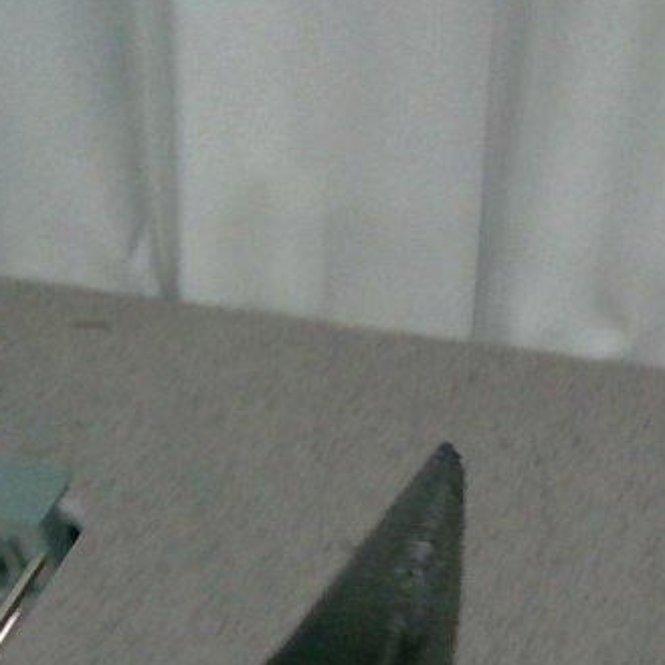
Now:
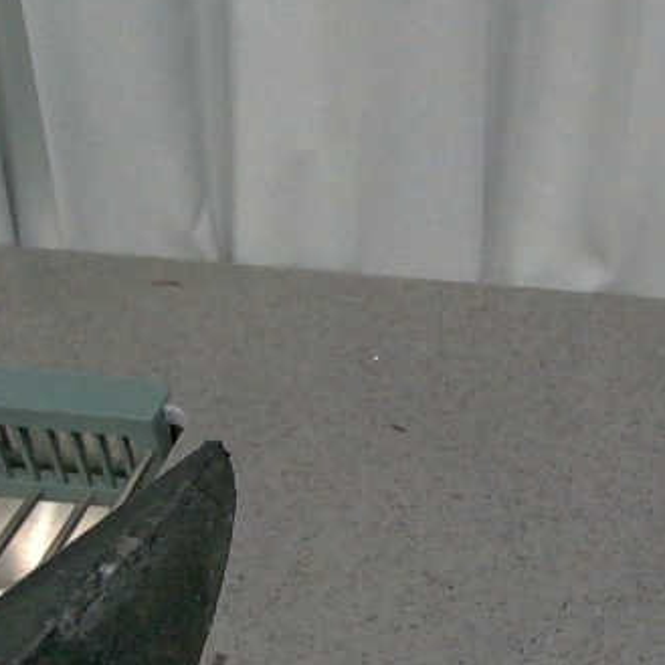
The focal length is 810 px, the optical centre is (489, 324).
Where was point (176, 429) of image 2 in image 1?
[74, 531]
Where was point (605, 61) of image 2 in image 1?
[638, 88]
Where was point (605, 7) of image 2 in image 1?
[643, 19]
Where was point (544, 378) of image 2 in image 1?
[540, 482]
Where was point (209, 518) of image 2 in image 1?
on the gripper
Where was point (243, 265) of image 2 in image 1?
[189, 305]
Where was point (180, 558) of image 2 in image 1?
on the gripper
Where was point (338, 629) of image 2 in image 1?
out of view
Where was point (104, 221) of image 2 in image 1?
[24, 242]
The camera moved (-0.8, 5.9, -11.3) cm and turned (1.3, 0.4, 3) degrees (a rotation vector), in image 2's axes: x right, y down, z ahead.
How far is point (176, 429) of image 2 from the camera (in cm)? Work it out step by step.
Match in image 1: (74, 531)
Lens distortion: small
With the camera's turn undone = (74, 531) rotated by (-1.3, -0.4, -3) degrees = (76, 573)
Disparity in y = 573 - 429 = 144 px
Pixels from centre = 573 - 324 = 249 px
Depth = (focal length * move down - pixels from centre * move ahead) / disparity = (810 * 5.9 - 249 * (-11.3)) / 144 = (4779 - (-2813.7)) / 144 = 7592.7 / 144 = 52.7 cm
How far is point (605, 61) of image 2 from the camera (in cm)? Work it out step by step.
Match in image 1: (638, 88)
Lens distortion: small
With the camera's turn undone = (638, 88) rotated by (-1.3, -0.4, -3) degrees = (619, 101)
Disparity in y = 101 - 61 = 40 px
Pixels from centre = 101 - 324 = -223 px
Depth = (focal length * move down - pixels from centre * move ahead) / disparity = (810 * 5.9 - (-223) * (-11.3)) / 40 = (4779 - 2519.9) / 40 = 2259.1 / 40 = 56.5 cm
